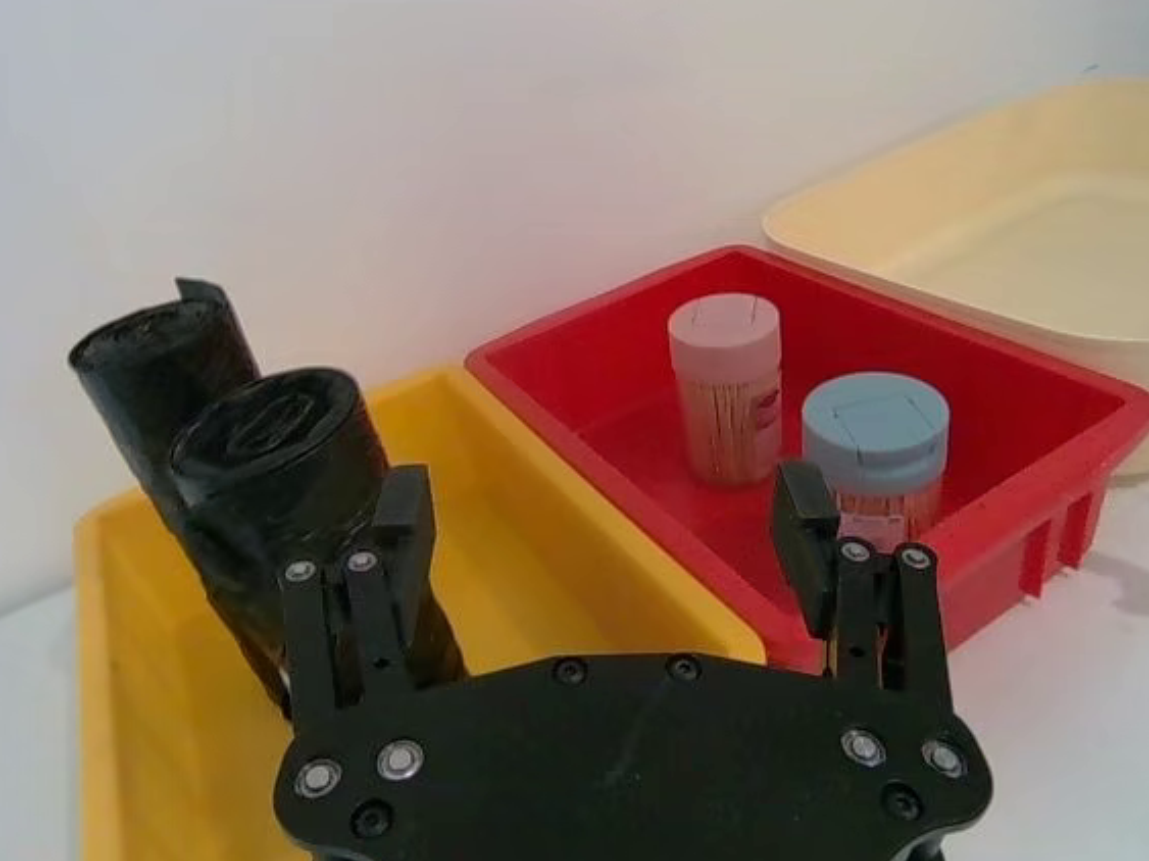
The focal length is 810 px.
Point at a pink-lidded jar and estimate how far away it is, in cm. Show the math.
Location: (723, 335)
Edges: (721, 294), (735, 485)
Size in pixels = sqrt((735 - 721)^2 + (485 - 294)^2) = 192 px
Actual size ≈ 9.7 cm
Depth = focal length * actual size / size in pixels = 810 * 9.7 / 192 = 40.9 cm
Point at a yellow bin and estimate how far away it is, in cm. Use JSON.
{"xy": [541, 574], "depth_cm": 38.1}
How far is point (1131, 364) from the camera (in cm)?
32.6
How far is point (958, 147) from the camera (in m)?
0.604
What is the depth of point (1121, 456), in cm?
29.3
